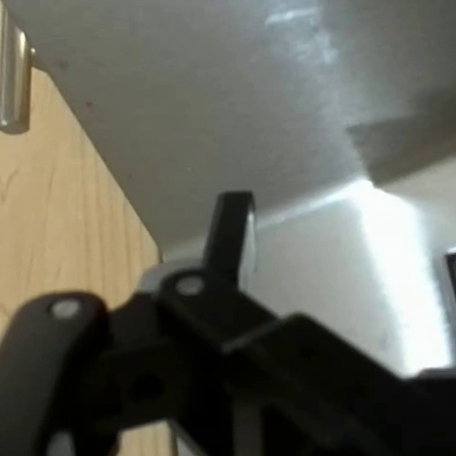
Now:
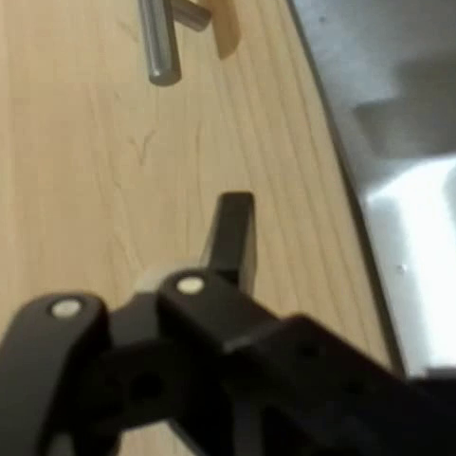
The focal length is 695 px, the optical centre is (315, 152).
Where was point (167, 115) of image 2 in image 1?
[30, 157]
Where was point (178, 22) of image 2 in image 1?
[44, 74]
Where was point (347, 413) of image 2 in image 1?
on the gripper
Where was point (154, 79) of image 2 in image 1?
[1, 128]
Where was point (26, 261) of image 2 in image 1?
out of view
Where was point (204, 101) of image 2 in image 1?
[60, 149]
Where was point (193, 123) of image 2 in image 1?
[49, 168]
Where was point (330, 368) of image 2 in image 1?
on the gripper
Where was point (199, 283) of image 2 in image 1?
on the gripper
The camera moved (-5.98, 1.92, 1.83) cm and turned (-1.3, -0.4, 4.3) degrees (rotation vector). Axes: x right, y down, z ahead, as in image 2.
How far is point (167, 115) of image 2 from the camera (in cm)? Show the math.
In image 1: (30, 157)
Lens distortion: small
Corrected for the turn = (30, 157) rotated by (1.3, 0.4, -4.3) degrees = (36, 162)
Disparity in x = 36 - 167 = -131 px
Pixels from centre = 36 - 315 = -279 px
Depth = (focal length * move right - pixels from centre * move ahead) / disparity = (695 * (-5.98) - (-279) * 1.83) / (-131) = (-4156.1 - (-510.57)) / (-131) = -3645.53 / (-131) = 27.8 cm
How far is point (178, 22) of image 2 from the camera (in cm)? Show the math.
In image 1: (44, 74)
Lens distortion: small
Corrected for the turn = (44, 74) rotated by (1.3, 0.4, -4.3) degrees = (43, 79)
Disparity in x = 43 - 178 = -135 px
Pixels from centre = 43 - 315 = -272 px
Depth = (focal length * move right - pixels from centre * move ahead) / disparity = (695 * (-5.98) - (-272) * 1.83) / (-135) = (-4156.1 - (-497.76)) / (-135) = -3658.34 / (-135) = 27.1 cm
